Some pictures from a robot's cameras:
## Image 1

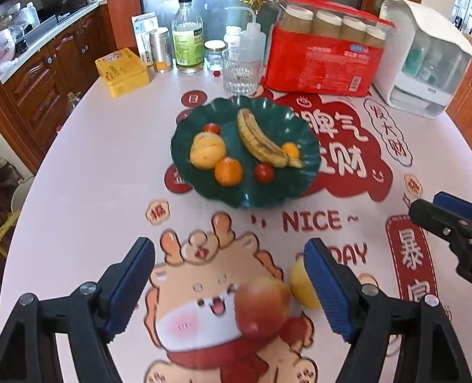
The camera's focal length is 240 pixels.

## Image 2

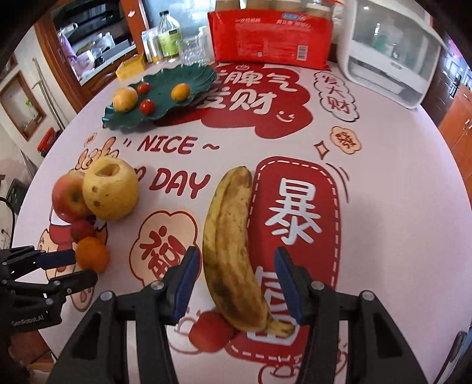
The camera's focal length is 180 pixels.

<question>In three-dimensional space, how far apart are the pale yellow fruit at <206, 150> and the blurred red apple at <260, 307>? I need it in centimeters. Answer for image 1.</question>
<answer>The segment joining the pale yellow fruit at <206, 150> and the blurred red apple at <260, 307> has a length of 21.3 cm.</answer>
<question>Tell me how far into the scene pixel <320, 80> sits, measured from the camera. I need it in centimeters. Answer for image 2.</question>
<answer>The estimated depth of pixel <320, 80> from the camera is 29.5 cm.</answer>
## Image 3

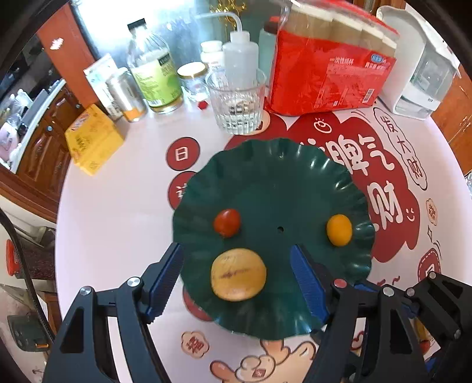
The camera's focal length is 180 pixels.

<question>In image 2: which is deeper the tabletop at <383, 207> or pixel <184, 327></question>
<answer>Comparing pixel <184, 327> and the tabletop at <383, 207>, the more distant object is the tabletop at <383, 207>.</answer>
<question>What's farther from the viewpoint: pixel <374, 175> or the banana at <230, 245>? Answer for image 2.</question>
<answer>Depth comparison of pixel <374, 175> and the banana at <230, 245>: the farther is pixel <374, 175>.</answer>
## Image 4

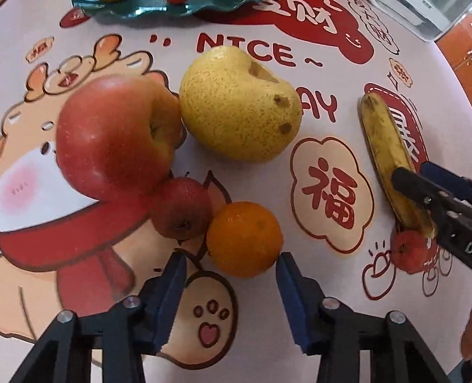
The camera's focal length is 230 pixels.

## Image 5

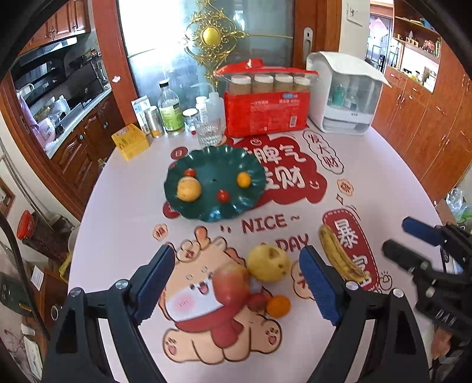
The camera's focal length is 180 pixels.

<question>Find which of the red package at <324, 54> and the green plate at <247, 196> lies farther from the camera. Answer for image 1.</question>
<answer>Comparing how far the red package at <324, 54> and the green plate at <247, 196> are from the camera, the farther is the red package.</answer>
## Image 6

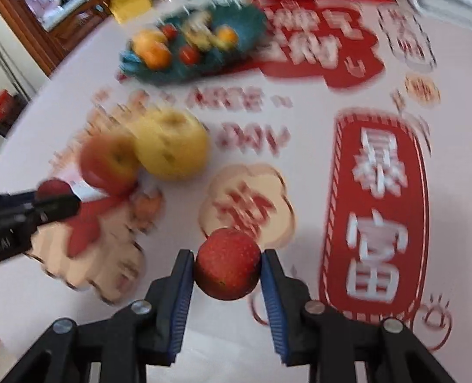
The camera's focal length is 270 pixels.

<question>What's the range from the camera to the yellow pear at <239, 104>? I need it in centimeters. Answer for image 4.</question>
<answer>Judging by eye, the yellow pear at <239, 104> is 10.1 cm from the camera.</answer>
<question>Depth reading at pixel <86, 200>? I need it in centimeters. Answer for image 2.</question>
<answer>Pixel <86, 200> appears at a camera distance of 13.5 cm.</answer>
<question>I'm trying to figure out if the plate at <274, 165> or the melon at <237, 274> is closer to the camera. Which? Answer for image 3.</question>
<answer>Measured from the camera, the closer of the plate at <274, 165> and the melon at <237, 274> is the melon.</answer>
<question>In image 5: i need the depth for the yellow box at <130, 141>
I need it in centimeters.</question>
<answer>The distance from the camera to the yellow box at <130, 141> is 51.0 cm.</answer>
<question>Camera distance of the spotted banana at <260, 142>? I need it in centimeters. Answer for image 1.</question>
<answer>The camera's distance to the spotted banana at <260, 142> comes out to 34.1 cm.</answer>
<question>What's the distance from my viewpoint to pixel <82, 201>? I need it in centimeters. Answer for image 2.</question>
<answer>From where the picture was taken, pixel <82, 201> is about 15.5 cm away.</answer>
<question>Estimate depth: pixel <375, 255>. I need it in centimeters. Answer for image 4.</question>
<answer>From the lens, pixel <375, 255> is about 15.9 cm away.</answer>
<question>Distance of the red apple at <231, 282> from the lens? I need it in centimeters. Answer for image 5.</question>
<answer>Looking through the camera, the red apple at <231, 282> is about 24.2 cm away.</answer>
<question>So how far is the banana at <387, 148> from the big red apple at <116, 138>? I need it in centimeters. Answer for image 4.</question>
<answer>Measured point to point, the banana at <387, 148> and the big red apple at <116, 138> are 18.4 cm apart.</answer>
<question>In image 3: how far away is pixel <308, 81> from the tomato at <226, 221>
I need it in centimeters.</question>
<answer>The actual distance between the tomato at <226, 221> and pixel <308, 81> is close to 22.4 cm.</answer>
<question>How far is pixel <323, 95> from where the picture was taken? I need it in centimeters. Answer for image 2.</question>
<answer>In camera coordinates, pixel <323, 95> has a depth of 26.1 cm.</answer>
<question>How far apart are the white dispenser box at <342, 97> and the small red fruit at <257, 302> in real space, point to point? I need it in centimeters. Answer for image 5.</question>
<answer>The distance separating the white dispenser box at <342, 97> and the small red fruit at <257, 302> is roughly 65.7 cm.</answer>
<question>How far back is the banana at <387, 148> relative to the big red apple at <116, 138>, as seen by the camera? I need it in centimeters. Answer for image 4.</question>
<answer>Along the viewing axis, the banana at <387, 148> lies beyond the big red apple at <116, 138> by 7.2 cm.</answer>
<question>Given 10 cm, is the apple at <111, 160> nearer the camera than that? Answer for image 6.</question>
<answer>nope</answer>
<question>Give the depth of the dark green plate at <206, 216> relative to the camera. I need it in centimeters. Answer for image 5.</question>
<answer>Judging by eye, the dark green plate at <206, 216> is 35.9 cm from the camera.</answer>
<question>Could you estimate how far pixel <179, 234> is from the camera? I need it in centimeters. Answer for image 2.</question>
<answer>From where the picture was taken, pixel <179, 234> is about 16.5 cm away.</answer>
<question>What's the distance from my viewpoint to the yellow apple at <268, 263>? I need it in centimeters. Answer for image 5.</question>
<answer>The yellow apple at <268, 263> is at a depth of 25.9 cm.</answer>
